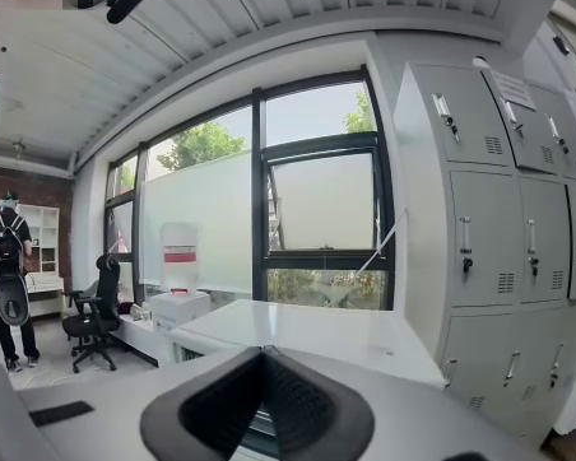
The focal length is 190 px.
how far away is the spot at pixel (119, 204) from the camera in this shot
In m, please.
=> approx. 2.25 m
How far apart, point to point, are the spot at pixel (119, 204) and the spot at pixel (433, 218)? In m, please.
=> approx. 3.44 m
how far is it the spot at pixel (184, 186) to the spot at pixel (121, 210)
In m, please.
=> approx. 1.38 m
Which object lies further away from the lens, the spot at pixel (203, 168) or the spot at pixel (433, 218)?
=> the spot at pixel (203, 168)
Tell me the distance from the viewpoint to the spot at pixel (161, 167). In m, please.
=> approx. 2.05 m
